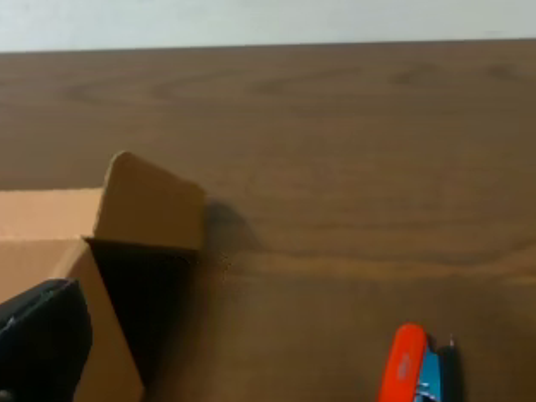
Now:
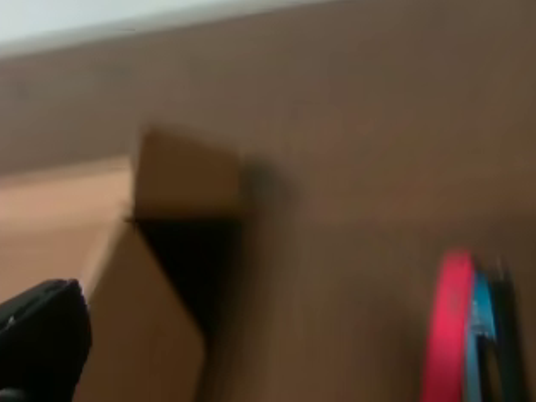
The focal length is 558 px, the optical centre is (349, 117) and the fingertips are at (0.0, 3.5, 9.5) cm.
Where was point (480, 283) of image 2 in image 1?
[429, 346]
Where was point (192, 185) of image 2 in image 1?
[154, 215]
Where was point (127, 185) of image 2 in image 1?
[96, 204]
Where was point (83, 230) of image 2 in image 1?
[37, 245]
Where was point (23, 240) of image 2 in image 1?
out of view
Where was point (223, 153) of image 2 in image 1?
[192, 186]
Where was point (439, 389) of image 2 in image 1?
out of view
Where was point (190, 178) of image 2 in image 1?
[153, 208]
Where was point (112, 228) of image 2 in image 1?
[73, 246]
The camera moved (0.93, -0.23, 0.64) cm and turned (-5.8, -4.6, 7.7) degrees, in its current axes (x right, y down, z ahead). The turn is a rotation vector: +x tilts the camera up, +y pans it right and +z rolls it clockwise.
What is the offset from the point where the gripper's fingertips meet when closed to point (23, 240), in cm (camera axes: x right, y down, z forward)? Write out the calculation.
In image 1: out of view, so can't triangulate
Estimated depth: about 24.3 cm
Right of the camera: about -14.4 cm
Down from the camera: about 5.4 cm
From the fingertips = (right, down, depth) - fingertips = (-14.4, 5.4, 24.3) - (0.0, 3.5, 9.5) = (-14.4, 1.9, 14.8) cm
Between the fingers? no
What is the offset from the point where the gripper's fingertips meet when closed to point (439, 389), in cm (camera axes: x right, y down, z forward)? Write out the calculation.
In image 1: out of view, so can't triangulate
Estimated depth: about 22.7 cm
Right of the camera = (x - centre x) * depth / focal length = (439 - 349) * 22.7 / 558 = 3.7 cm
Down from the camera = (y - centre y) * depth / focal length = (389 - 117) * 22.7 / 558 = 11.1 cm
From the fingertips = (right, down, depth) - fingertips = (3.7, 11.1, 22.7) - (0.0, 3.5, 9.5) = (3.7, 7.6, 13.2) cm
Between the fingers? no
